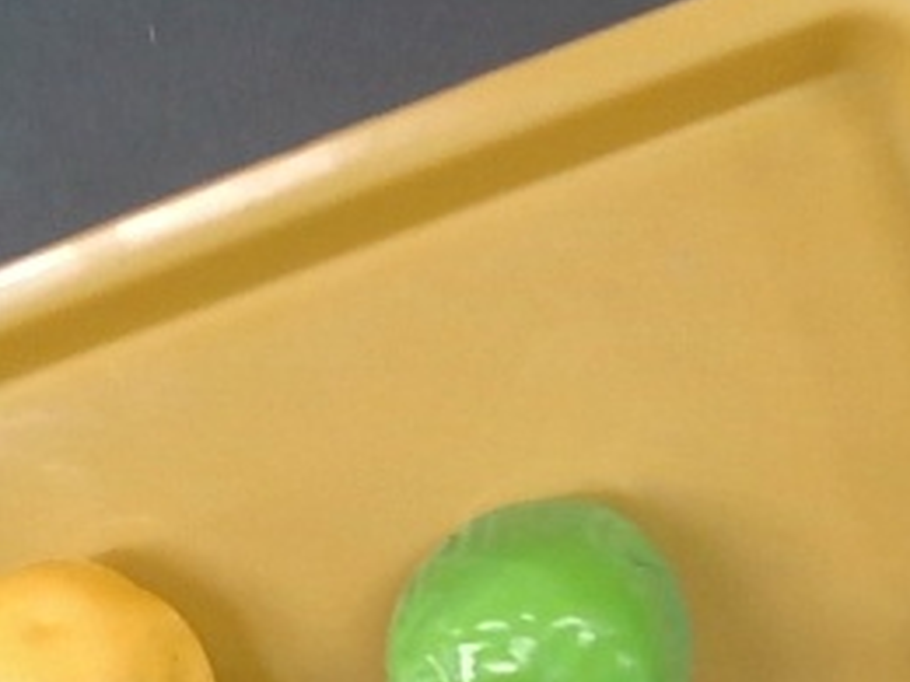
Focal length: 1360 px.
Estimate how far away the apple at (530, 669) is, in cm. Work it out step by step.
True span ≈ 6.2 cm
Edges: (386, 669), (687, 669)
Span in the image = 687 - 386 = 301 px
Depth = focal length * true span / span in the image = 1360 * 6.2 / 301 = 28.0 cm
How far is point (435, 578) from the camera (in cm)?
28.5
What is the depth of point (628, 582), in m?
0.281
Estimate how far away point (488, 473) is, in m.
0.335
